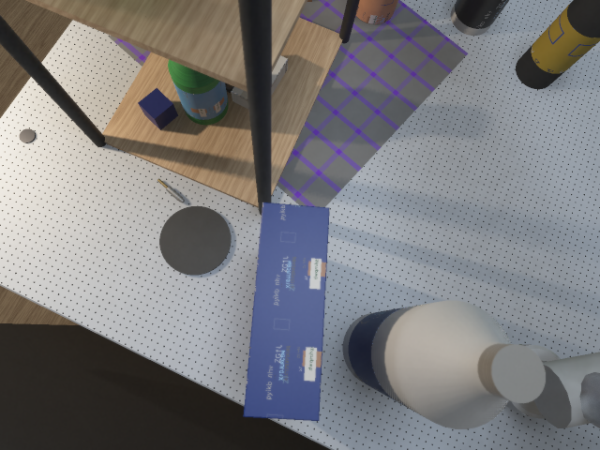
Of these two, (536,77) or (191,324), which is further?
(536,77)

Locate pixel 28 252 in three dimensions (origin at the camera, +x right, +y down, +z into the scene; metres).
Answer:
(-0.336, 0.034, 0.530)

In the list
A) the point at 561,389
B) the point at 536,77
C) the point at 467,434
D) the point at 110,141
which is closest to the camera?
the point at 561,389

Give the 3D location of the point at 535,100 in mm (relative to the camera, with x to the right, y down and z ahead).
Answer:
(349, -184, 630)

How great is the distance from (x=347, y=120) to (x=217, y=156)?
0.188m

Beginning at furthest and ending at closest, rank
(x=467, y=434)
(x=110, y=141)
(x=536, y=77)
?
(x=536, y=77) → (x=110, y=141) → (x=467, y=434)

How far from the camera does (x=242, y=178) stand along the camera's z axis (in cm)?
56.4

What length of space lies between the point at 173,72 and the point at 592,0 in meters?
0.490

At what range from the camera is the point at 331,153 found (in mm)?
588

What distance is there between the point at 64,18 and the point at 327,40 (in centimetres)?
141.6

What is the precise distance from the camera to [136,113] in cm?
57.6

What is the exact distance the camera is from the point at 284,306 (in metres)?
0.328

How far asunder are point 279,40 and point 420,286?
0.373 meters

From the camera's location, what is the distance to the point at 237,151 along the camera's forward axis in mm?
572

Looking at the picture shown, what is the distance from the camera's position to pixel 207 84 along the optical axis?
49.2 cm

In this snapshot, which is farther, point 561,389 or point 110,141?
point 110,141

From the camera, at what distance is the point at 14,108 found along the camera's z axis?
22.57 inches

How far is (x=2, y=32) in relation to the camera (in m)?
0.352

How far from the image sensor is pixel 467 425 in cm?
28.7

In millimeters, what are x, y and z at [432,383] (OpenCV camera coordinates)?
(86, 102, 275)

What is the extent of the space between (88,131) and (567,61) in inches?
24.70

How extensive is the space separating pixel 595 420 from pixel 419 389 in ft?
0.734

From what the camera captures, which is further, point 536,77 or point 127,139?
point 536,77
